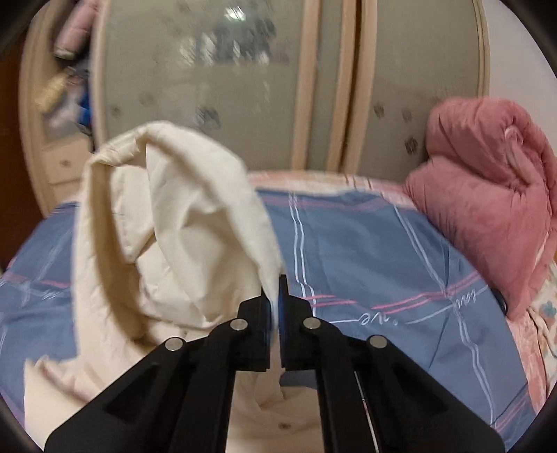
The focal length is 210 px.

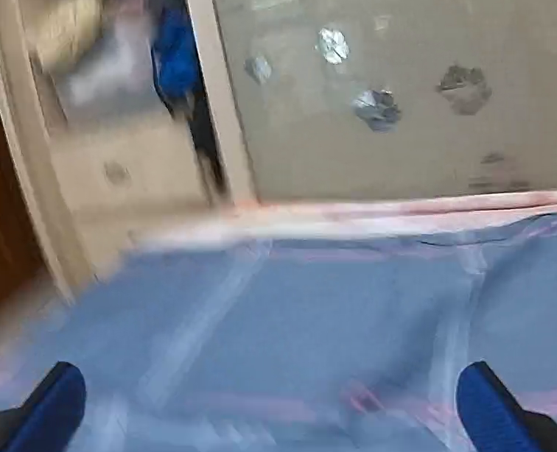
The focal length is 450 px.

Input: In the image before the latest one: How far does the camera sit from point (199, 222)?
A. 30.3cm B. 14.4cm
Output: B
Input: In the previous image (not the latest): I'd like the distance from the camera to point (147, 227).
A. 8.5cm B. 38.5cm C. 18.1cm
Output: C
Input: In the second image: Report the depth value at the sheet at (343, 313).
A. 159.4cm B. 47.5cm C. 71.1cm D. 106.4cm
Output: B
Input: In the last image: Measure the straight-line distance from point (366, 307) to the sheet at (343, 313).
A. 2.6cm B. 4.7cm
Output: A
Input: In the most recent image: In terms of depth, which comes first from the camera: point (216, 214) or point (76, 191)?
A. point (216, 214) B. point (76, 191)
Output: A
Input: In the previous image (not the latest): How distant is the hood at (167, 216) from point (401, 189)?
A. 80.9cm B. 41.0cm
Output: A
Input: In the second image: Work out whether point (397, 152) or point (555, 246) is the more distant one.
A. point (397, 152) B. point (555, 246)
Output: A
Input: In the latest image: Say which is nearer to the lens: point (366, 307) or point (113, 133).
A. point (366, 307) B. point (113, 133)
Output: A
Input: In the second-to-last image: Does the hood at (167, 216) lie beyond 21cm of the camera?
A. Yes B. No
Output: B
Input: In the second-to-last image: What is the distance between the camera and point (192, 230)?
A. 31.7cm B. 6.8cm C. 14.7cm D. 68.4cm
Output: C
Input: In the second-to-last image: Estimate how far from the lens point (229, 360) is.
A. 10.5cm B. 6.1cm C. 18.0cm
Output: B
